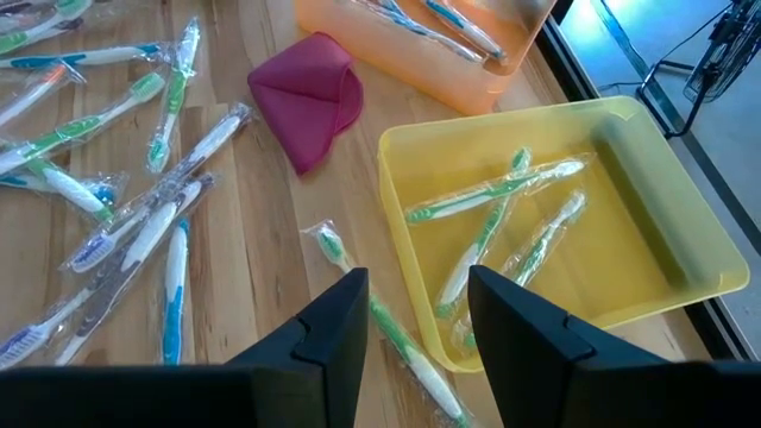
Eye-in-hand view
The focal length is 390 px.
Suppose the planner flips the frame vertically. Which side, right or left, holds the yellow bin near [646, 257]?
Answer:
Right.
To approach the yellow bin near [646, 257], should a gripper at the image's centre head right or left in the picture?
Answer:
Right.
